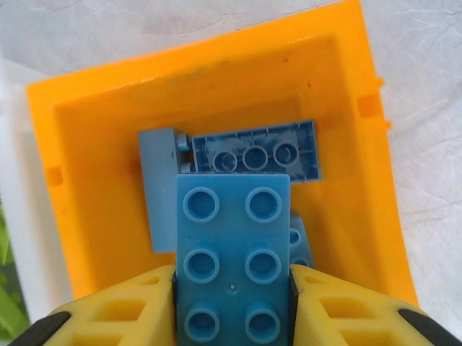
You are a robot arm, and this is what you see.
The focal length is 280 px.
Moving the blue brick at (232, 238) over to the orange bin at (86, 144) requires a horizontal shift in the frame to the left.
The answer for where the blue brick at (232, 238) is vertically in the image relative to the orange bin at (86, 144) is down.
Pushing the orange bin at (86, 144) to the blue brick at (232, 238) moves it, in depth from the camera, closer
